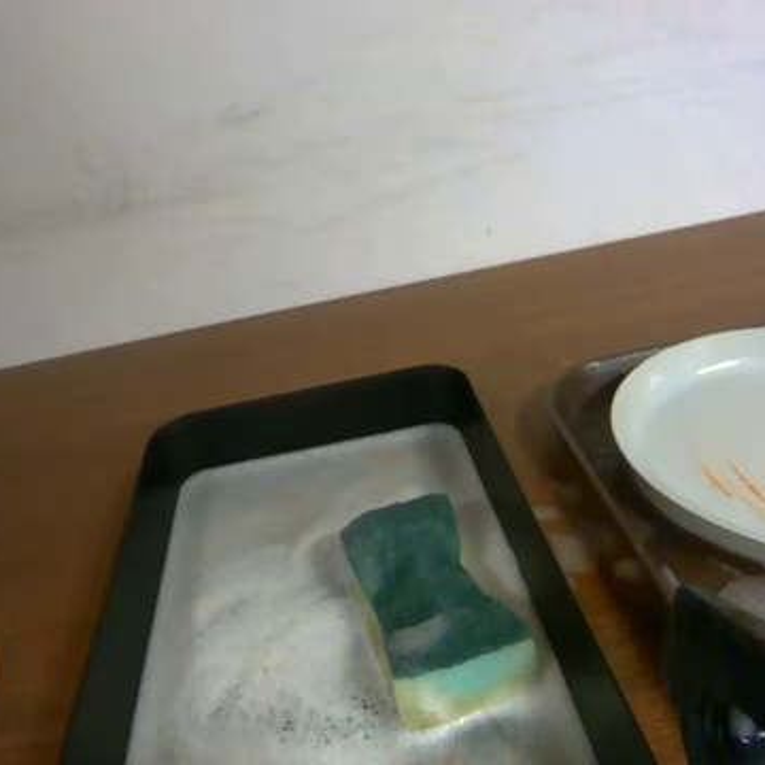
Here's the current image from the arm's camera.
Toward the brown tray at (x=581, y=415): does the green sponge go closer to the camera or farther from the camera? farther
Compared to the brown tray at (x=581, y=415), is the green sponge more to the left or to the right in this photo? left
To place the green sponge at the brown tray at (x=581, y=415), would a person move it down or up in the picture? up
